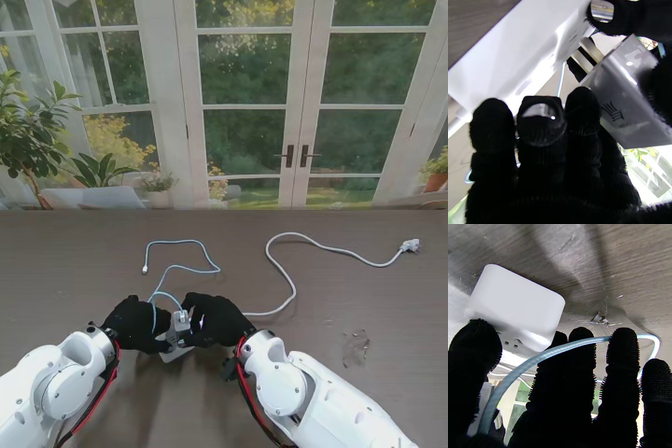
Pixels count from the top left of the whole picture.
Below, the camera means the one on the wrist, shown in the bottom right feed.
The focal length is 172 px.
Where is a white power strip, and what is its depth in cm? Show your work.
Pixel: (515, 305)
Endpoints: (472, 292), (554, 331)
Apparent size = √((554 − 472)² + (331 − 292)²) = 91 px
Real size ≈ 4.4 cm
Distance = focal length × real size ÷ apparent size = 172 × 4.4 ÷ 91 = 8.3 cm
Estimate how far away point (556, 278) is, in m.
0.09
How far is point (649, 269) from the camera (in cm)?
7.5
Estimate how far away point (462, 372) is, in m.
0.06
